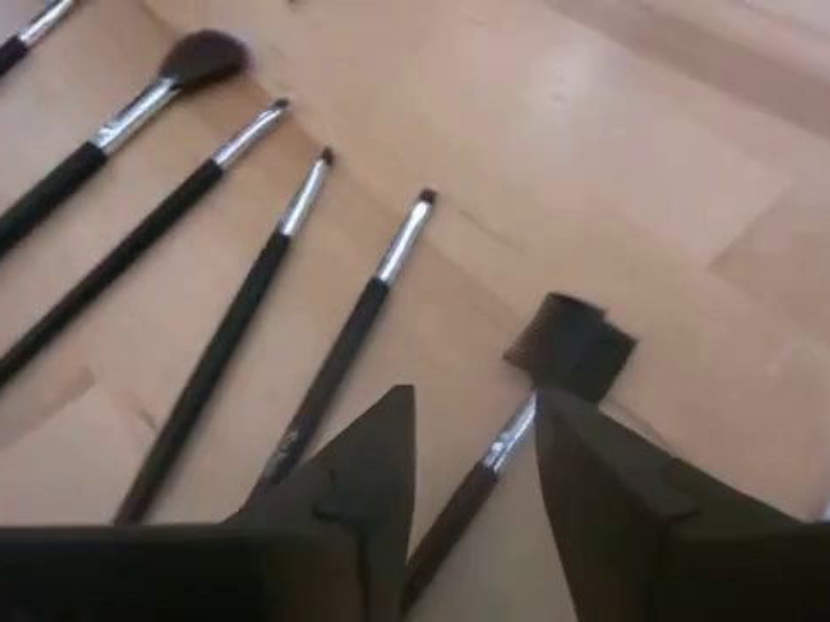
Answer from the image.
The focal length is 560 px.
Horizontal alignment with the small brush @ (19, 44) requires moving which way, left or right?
Left, that's it.
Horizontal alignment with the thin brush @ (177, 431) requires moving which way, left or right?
Left, that's it.
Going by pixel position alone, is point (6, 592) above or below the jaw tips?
In the photo, point (6, 592) is below the jaw tips.
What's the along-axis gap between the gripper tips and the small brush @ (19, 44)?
Roughly 0.156 m.
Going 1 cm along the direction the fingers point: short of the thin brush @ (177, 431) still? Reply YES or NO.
YES.
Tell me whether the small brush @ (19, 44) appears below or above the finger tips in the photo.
In the photo, the small brush @ (19, 44) is above the finger tips.
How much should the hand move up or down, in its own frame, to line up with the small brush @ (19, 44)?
Shift 0.079 m up.
